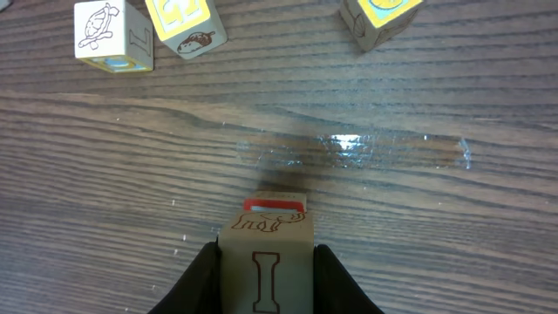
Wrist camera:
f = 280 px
If you faced the camera, which of your ears, right or left, would be farther from the pale wooden cube at (187, 21)? left
For someone facing the lens head-on, which arm, right or left, could reach the pale wooden cube at (187, 21) without crossing their body? right
